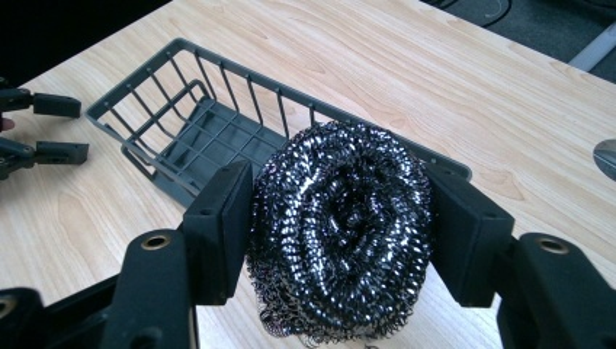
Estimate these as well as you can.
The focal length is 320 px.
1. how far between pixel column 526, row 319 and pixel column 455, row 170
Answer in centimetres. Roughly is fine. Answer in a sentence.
The direct distance between pixel column 526, row 319 and pixel column 455, row 170 works out to 11 cm.
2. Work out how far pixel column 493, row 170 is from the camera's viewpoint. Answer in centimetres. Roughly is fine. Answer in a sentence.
From where the picture was taken, pixel column 493, row 170 is about 28 cm away.
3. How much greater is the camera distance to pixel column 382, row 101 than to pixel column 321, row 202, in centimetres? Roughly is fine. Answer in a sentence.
The camera's distance to pixel column 382, row 101 is greater than its distance to pixel column 321, row 202 by 24 cm.
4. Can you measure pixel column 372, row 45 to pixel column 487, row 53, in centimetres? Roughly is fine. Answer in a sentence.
The segment joining pixel column 372, row 45 and pixel column 487, row 53 has a length of 13 cm.
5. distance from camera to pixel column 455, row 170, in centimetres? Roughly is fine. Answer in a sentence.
The estimated depth of pixel column 455, row 170 from the camera is 17 cm.
